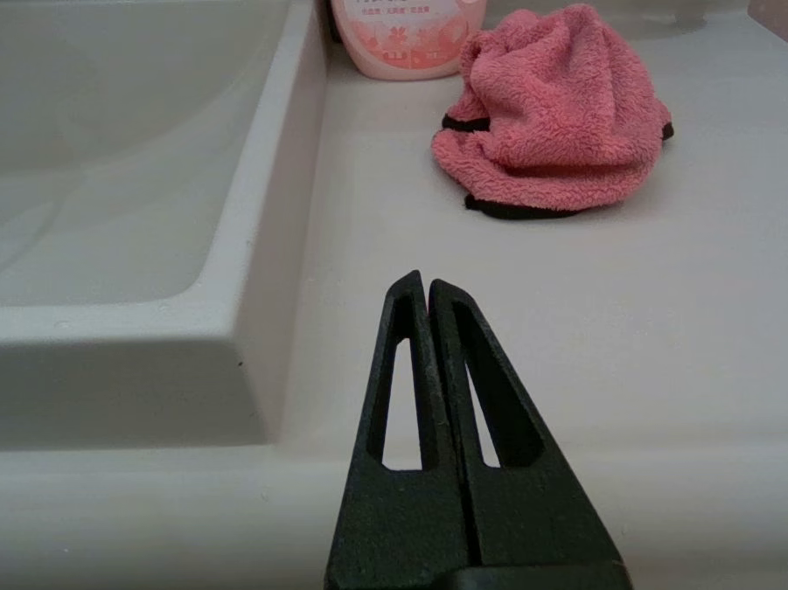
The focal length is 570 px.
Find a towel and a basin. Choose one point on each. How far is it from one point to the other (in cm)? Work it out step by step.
Towel: pixel (554, 114), depth ≈ 28.0 cm
Basin: pixel (91, 176), depth ≈ 42.1 cm
Offset across the image ≈ 30.6 cm
Depth offset = 42.1 - 28.0 = 14.1 cm
Total distance = sqrt(offset across the image^2 + depth offset^2) = sqrt(30.6^2 + 14.1^2) = 33.7 cm
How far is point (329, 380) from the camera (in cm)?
23.1
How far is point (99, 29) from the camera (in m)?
0.38
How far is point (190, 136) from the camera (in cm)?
38.9
